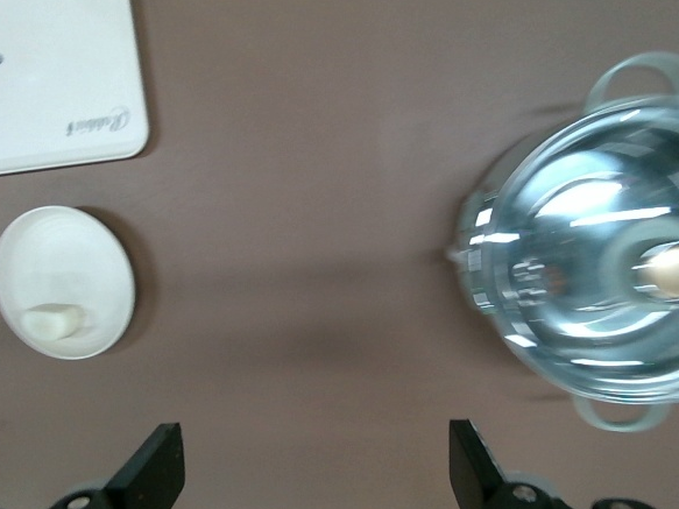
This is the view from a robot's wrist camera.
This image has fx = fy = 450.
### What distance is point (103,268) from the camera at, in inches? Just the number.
22.8

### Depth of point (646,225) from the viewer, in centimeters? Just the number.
32.0

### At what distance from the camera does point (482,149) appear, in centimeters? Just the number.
48.3

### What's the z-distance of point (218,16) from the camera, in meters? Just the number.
0.514

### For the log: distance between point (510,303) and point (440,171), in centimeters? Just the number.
18.3

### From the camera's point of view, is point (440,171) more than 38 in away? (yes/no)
No.

